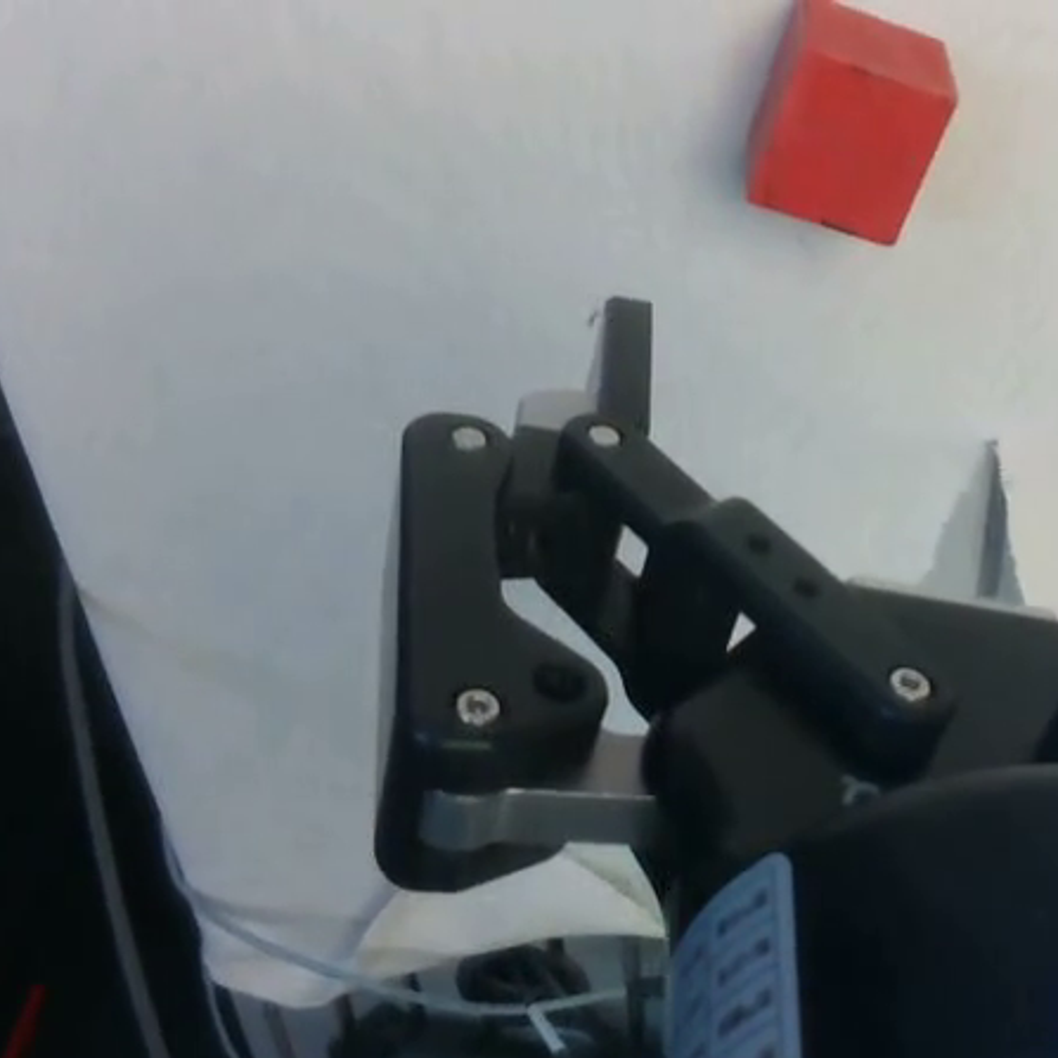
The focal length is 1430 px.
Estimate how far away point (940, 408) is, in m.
0.542
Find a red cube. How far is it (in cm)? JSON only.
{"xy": [848, 121], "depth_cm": 42.3}
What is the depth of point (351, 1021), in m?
0.800
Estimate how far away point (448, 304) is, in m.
0.520
